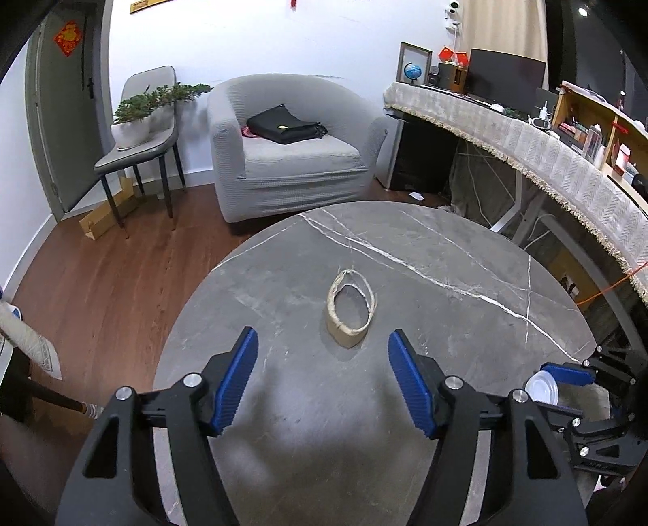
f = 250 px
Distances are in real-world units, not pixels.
est. distance the point at 325,88 to the point at 308,75	8.9 inches
deeper object, the point at 152,383 vs the point at 479,150	The point at 479,150
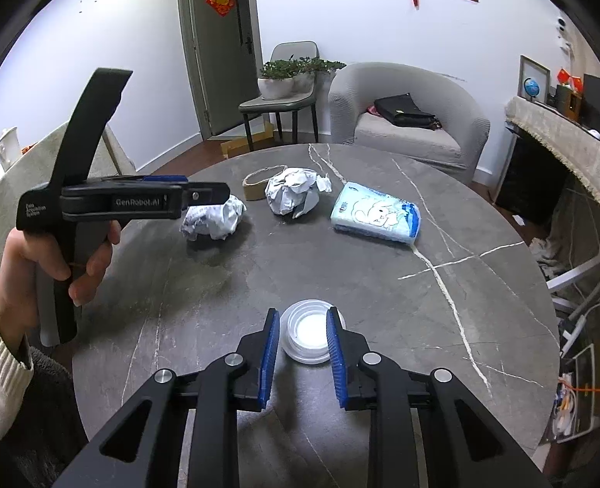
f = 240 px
est. distance the point at 140,117 to the point at 238,75	49.5 inches
deeper object, the point at 413,379 vs the point at 140,117	The point at 140,117
